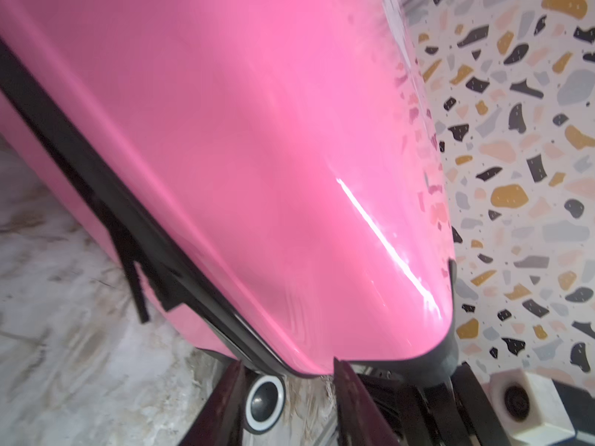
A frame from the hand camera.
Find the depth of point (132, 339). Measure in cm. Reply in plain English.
From where the picture was taken, point (132, 339) is about 20.8 cm away.

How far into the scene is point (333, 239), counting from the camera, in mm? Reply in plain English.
Point (333, 239) sits 87 mm from the camera.

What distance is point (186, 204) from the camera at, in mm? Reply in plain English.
The depth of point (186, 204) is 90 mm.

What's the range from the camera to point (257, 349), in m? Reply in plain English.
The estimated depth of point (257, 349) from the camera is 0.139 m.

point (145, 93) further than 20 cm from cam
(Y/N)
N

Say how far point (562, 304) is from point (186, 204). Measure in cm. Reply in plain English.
The actual distance between point (562, 304) and point (186, 204) is close to 75.0 cm.

